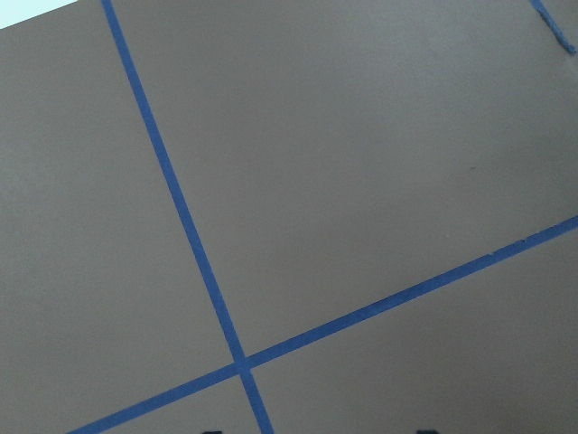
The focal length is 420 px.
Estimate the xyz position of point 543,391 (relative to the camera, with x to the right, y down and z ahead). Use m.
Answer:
(0.208, 0.141, 0.343)

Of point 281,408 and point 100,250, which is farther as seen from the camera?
point 100,250

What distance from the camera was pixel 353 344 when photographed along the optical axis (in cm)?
35.4

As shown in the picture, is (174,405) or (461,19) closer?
(174,405)

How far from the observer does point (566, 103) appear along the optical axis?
1.301 ft

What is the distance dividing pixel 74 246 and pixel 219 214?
5.25 inches

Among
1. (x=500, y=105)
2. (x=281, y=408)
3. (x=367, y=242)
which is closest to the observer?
(x=281, y=408)

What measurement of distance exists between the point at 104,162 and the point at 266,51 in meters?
0.190

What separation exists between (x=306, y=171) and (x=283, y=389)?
19.0 centimetres

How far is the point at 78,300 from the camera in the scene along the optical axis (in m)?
0.367

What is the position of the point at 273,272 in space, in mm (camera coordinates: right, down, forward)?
(-14, 47, 369)

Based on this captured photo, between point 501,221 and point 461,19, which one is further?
point 461,19

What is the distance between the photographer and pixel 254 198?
384 mm

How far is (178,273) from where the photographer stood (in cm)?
37.0

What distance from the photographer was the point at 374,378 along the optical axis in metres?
0.348

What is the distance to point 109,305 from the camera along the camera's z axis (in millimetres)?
366

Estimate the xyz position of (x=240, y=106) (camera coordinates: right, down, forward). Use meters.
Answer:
(-0.047, -0.109, 0.404)

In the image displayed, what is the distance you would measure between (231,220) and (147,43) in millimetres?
203

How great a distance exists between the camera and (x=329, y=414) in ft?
1.125

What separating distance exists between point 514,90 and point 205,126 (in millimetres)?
297

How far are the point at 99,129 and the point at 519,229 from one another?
0.398 meters

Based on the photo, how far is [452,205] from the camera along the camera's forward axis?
378mm

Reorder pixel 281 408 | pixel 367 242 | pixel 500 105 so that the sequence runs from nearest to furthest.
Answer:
pixel 281 408 → pixel 367 242 → pixel 500 105
